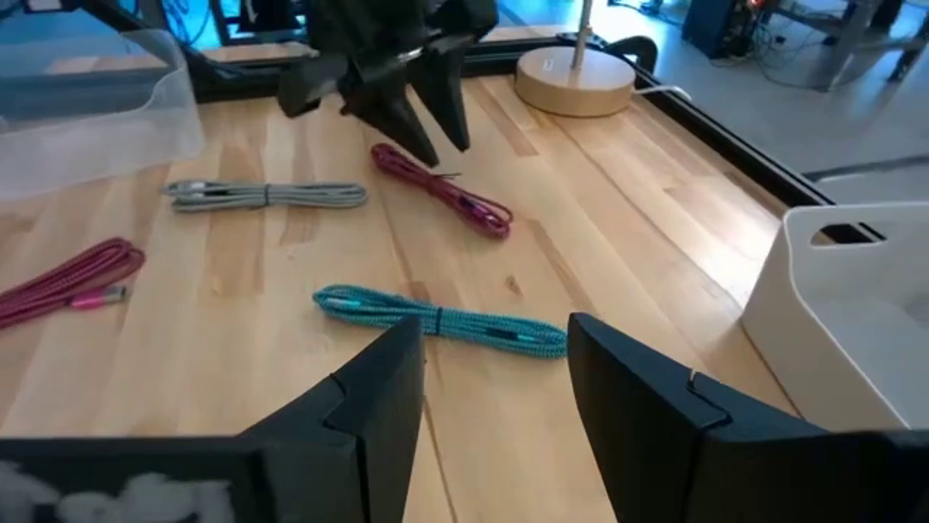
How far past the fingertips, in the pointing direction, is the white opaque bin at x=836, y=310? A rough figure will do. -> 20 centimeters
Looking at the image, how far left or right of the fingertips is the white opaque bin at x=836, y=310? A rough figure will do. -> Right 26 centimeters
